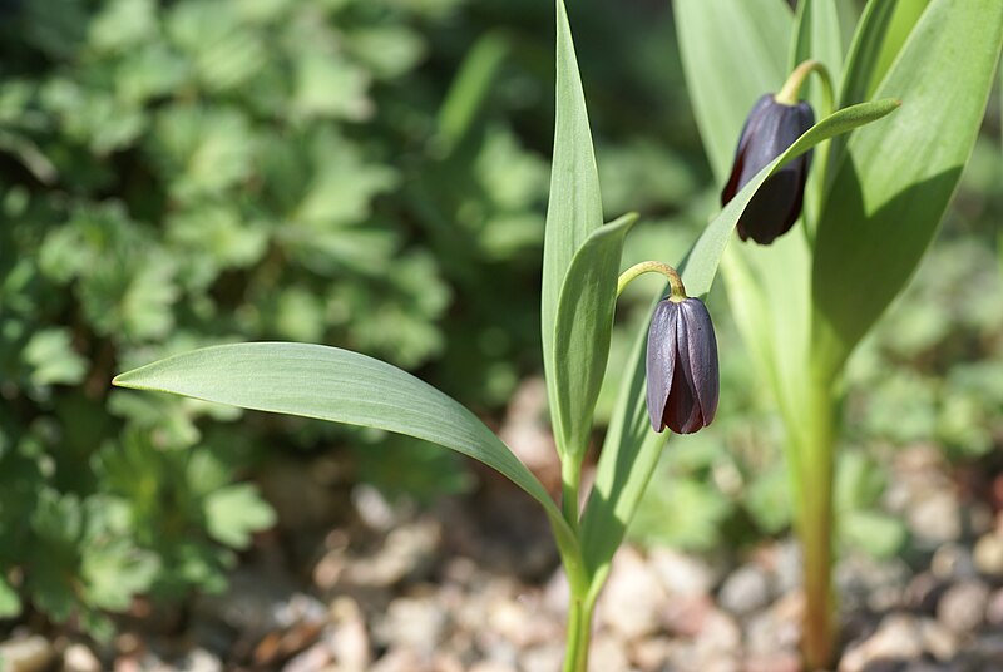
Q1. Let me know the depth of the flower petal at pixel x=661, y=360.
A1. 0.287 m.

Q2. Range to the green leaf at pixel x=631, y=413?
A2. 0.318 m.

Q3. From this vantage point, how far off is the sunlit leaf at pixel x=587, y=330?
A3. 0.293 m.

Q4. which one is more distant point x=940, y=25 or point x=367, y=265
A4. Point x=367, y=265.

Q5. Tell me how far into the scene the dark purple flower at pixel x=760, y=153 sits, measured from the camera.
A5. 0.307 m.

Q6. What is the distance between the camera and point x=588, y=344?
A6. 0.294 m.

